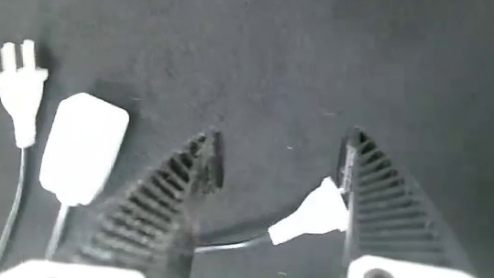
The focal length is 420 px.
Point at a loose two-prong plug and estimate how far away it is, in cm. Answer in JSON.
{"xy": [19, 88], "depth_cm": 20.4}
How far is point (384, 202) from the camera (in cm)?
9.4
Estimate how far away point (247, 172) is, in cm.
21.5
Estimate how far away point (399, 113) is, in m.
0.207
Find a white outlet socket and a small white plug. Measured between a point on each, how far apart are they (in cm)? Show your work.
White outlet socket: at (82, 146), depth ≈ 19.9 cm
Small white plug: at (312, 214), depth ≈ 21.4 cm
Offset in the image plane ≈ 11.8 cm
Depth offset = 21.4 - 19.9 = 1.5 cm
Distance = √(offset in the image plane² + depth offset²) = √(11.8² + 1.5²) = 11.9 cm
